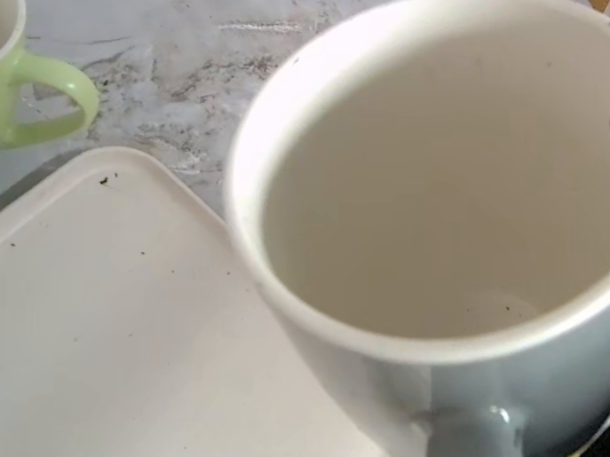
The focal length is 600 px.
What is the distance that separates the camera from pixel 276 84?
4.81 inches

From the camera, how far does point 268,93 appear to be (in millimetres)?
121

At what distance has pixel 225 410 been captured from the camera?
1.168 ft

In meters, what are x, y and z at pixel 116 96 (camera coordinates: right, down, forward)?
(-0.117, -0.082, 0.409)

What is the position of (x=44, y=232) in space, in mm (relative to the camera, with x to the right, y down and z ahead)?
(-137, -1, 360)

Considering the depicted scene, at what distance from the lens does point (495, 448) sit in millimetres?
85

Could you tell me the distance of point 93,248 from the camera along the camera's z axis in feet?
1.198

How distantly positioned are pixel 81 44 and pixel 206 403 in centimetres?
23.0

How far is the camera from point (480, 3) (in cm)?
11.6

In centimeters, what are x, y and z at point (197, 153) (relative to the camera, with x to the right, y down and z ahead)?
(-6.7, -4.9, 41.3)

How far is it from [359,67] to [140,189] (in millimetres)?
279

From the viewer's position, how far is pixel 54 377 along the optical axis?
1.104ft

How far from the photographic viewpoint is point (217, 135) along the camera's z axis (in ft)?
1.384

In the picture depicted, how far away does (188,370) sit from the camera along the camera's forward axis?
0.357 m
